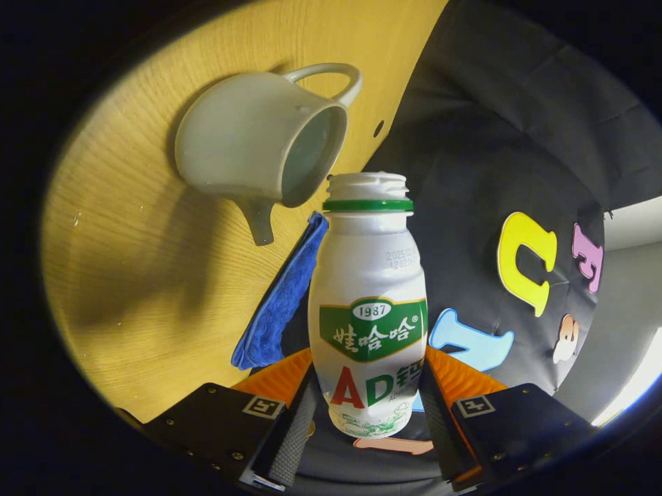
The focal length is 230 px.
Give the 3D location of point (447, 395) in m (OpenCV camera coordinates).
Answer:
(0.048, 0.074, 0.066)

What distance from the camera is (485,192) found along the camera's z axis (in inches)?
20.32

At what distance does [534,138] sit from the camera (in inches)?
16.79

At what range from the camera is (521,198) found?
0.50m

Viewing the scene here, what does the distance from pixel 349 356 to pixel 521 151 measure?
85.0 centimetres

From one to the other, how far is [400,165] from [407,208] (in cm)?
57.3

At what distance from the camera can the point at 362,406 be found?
0.09 metres

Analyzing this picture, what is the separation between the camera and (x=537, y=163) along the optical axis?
46.3 cm

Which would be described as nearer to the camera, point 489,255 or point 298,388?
point 298,388

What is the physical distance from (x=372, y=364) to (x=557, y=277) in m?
0.85

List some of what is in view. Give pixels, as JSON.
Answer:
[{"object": "grey-white ceramic teapot", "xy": [261, 141]}, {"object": "folded blue cloth", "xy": [277, 303]}, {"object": "white plastic water bottle", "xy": [368, 303]}]

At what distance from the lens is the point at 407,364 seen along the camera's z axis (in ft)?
0.27

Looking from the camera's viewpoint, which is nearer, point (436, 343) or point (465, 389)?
point (465, 389)

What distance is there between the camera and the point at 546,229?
498 millimetres

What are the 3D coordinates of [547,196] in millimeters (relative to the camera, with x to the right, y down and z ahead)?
(760, -226, 480)

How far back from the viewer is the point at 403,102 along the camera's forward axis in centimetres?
51.8

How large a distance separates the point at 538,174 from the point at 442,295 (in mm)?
633
